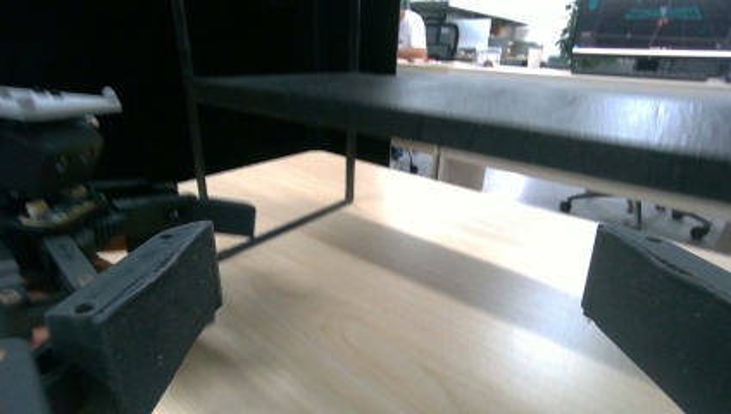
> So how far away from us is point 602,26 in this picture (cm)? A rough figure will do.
150 centimeters
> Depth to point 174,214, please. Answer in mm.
205 millimeters
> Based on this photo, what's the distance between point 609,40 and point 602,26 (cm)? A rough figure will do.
6 centimeters
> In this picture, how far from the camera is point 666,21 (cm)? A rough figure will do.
142 centimeters
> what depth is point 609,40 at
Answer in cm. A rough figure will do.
150 centimeters
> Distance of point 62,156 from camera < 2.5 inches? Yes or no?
No
